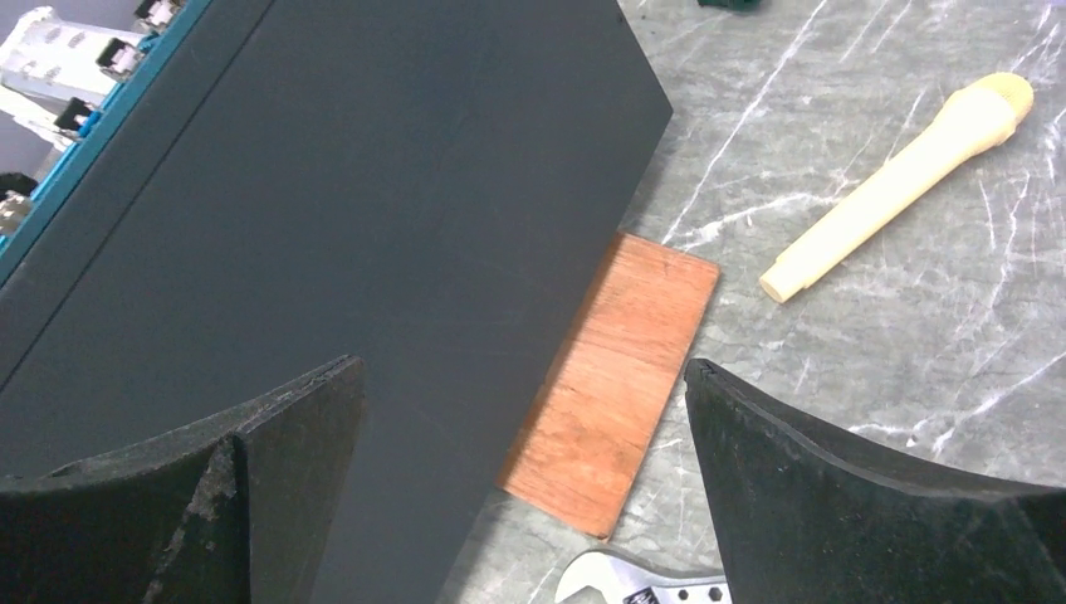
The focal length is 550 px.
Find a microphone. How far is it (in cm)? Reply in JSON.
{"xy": [978, 118], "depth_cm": 38.6}
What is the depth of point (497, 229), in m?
0.333
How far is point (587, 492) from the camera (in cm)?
38.9
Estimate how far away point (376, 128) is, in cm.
26.0
